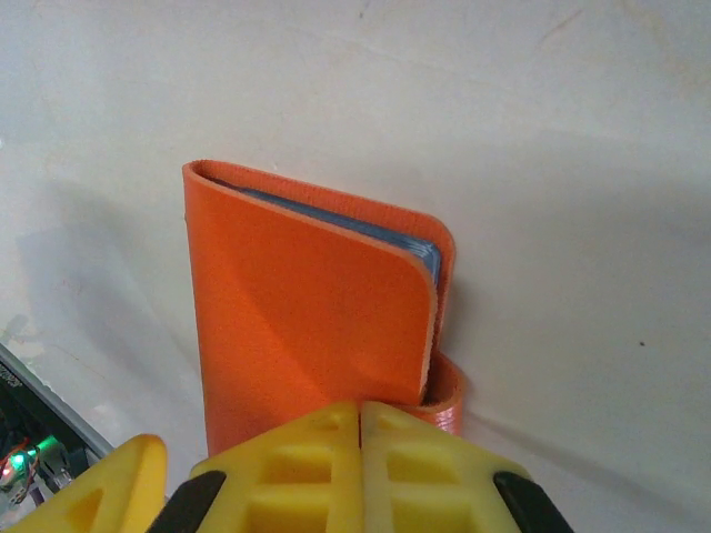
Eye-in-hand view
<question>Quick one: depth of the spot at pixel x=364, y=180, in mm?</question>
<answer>92</answer>
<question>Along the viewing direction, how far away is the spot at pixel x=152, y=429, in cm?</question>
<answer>20.7</answer>
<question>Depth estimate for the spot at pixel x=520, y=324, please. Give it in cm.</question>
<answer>8.3</answer>
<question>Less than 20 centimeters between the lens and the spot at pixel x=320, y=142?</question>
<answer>Yep</answer>
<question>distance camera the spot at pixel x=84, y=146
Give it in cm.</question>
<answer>15.2</answer>
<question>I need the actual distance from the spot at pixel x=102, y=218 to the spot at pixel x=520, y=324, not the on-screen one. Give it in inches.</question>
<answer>6.0</answer>
